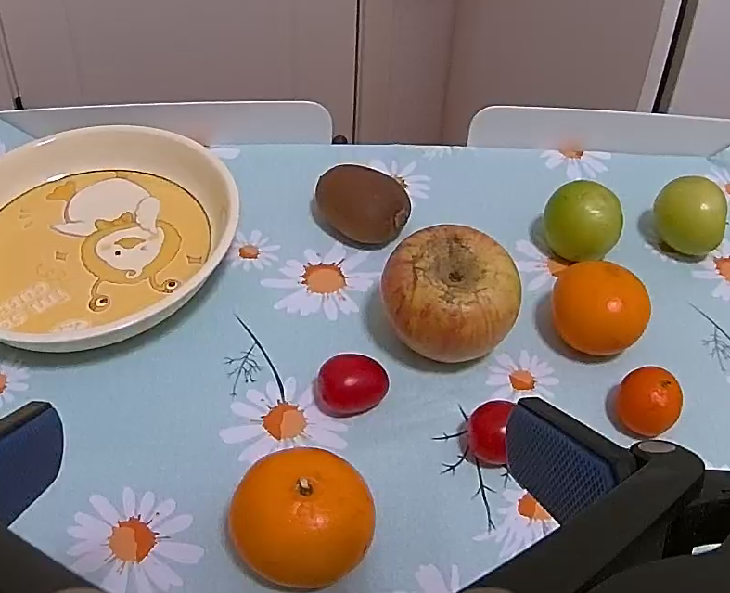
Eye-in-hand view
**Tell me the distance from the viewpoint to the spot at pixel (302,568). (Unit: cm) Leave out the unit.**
26.0

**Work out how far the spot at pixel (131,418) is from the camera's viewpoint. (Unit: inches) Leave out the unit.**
13.4

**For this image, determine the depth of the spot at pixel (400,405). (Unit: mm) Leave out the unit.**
358

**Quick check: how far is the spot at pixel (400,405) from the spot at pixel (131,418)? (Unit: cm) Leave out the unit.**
13.9

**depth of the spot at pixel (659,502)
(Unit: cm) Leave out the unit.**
8.4

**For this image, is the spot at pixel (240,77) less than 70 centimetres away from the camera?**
Nope

